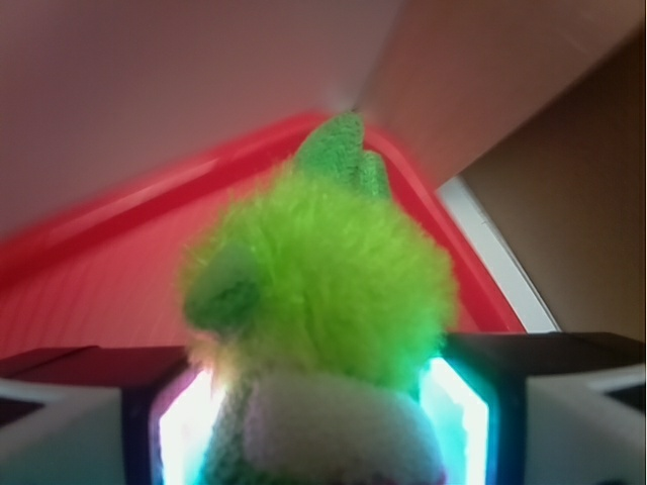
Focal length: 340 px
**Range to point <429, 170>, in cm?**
Close to 20.0 centimeters.

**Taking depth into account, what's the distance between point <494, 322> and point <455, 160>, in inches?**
Around 3.7 inches.

